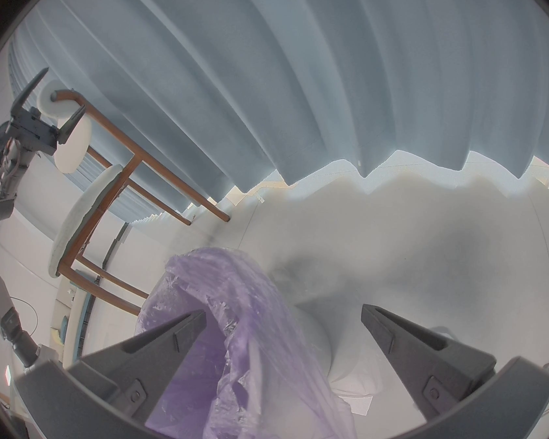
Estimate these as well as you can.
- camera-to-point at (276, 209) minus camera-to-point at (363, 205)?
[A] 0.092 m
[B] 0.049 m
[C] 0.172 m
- [C] 0.172 m
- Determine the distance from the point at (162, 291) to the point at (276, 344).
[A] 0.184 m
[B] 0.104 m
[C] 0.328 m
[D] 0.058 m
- [A] 0.184 m
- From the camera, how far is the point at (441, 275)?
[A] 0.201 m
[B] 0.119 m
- [A] 0.201 m
